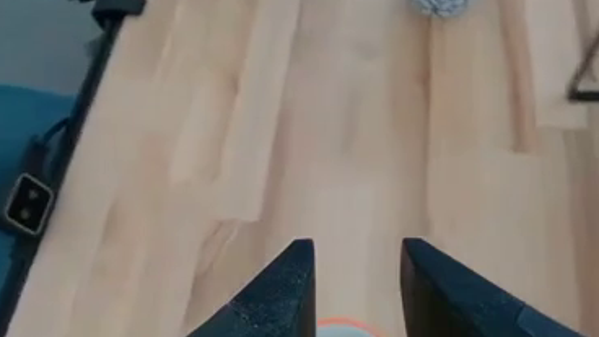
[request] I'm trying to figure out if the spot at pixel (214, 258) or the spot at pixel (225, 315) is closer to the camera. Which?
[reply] The spot at pixel (225, 315).
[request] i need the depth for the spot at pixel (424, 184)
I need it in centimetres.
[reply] 44.2 cm.
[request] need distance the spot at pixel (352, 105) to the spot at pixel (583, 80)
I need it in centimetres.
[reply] 21.1 cm.
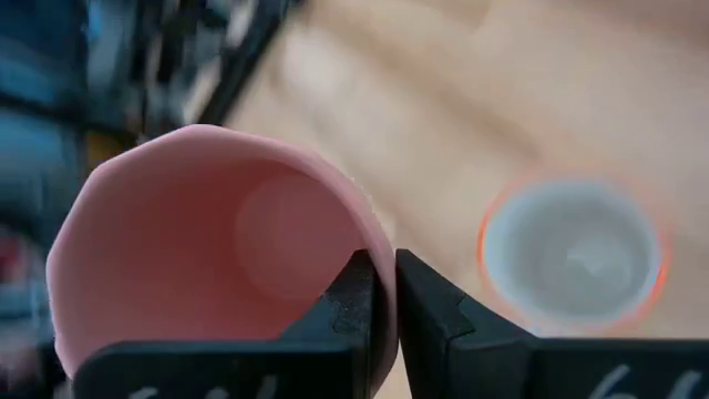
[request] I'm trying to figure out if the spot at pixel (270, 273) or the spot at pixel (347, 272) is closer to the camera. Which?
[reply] The spot at pixel (347, 272).
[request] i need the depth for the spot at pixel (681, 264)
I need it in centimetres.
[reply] 22.9 cm.
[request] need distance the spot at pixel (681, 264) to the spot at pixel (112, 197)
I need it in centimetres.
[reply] 31.4 cm.
